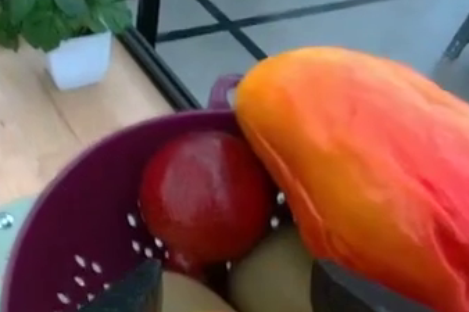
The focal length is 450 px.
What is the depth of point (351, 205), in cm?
12.0
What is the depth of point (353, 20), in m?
2.488
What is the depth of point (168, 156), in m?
0.160
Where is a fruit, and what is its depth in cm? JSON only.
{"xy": [207, 192], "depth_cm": 15.0}
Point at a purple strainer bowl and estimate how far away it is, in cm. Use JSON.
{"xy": [83, 244], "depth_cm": 15.7}
